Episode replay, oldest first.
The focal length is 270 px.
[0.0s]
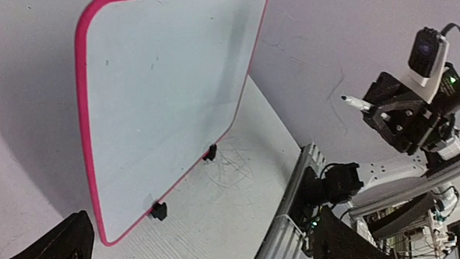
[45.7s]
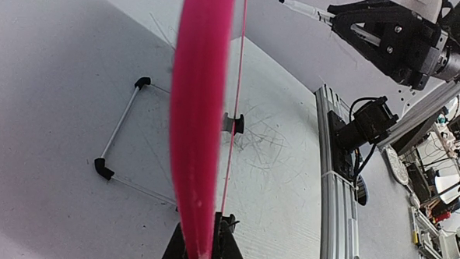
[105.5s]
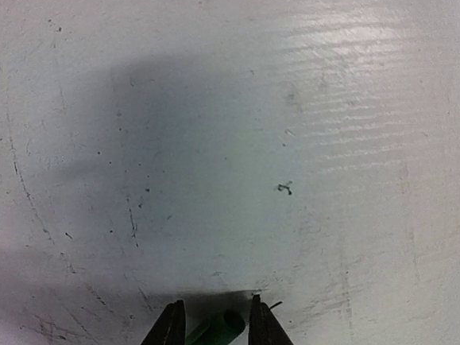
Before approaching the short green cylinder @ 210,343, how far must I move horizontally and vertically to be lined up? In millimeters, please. left by 4 mm, down by 12 mm
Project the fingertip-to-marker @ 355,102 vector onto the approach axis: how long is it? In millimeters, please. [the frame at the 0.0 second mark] roughly 136 mm
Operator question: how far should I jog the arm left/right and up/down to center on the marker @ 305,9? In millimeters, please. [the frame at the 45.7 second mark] right by 85 mm, up by 64 mm
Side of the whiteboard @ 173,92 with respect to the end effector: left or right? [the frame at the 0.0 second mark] left
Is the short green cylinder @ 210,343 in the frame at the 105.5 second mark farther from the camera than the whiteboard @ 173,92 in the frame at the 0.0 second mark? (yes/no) no
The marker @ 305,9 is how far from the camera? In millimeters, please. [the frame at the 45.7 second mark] roughly 206 mm
